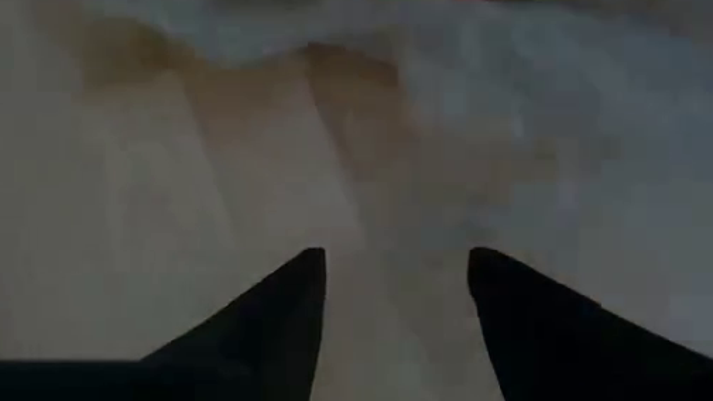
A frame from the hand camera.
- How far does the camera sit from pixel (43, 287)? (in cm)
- Approx. 16.2 cm
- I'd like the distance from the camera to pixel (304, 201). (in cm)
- Approx. 16.9 cm
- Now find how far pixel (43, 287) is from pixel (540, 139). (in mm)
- Approx. 191 mm
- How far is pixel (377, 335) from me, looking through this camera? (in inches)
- Approx. 6.4 in
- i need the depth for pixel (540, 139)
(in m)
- Approx. 0.176 m
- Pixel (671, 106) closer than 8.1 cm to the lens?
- Nope
